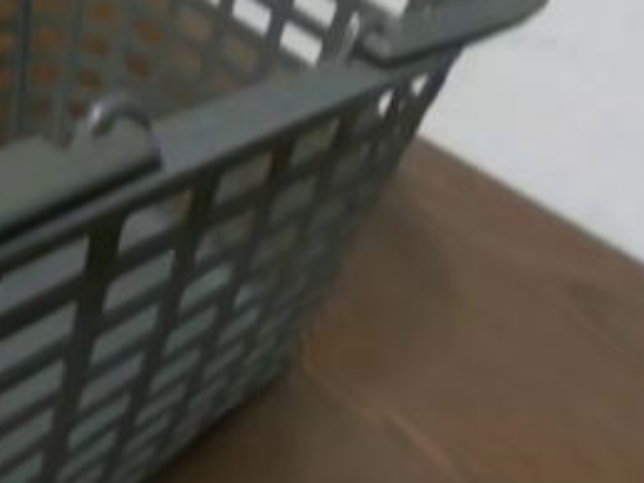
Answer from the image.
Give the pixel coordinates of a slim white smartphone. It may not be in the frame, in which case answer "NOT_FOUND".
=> NOT_FOUND
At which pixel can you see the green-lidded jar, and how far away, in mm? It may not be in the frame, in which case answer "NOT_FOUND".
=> NOT_FOUND
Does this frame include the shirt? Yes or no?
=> No
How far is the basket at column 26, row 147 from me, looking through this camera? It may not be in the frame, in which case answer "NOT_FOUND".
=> About 144 millimeters
